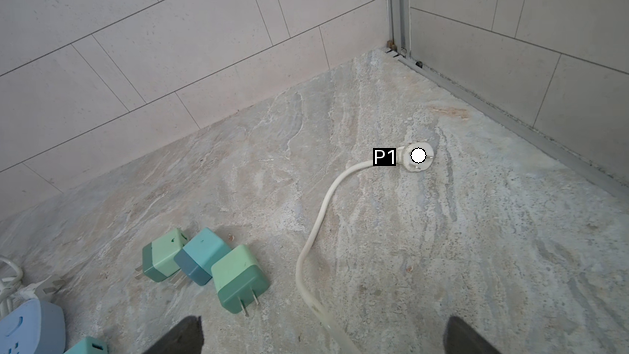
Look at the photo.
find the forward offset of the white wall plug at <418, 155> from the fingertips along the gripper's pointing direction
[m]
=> 0.188
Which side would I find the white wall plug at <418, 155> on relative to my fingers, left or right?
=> right
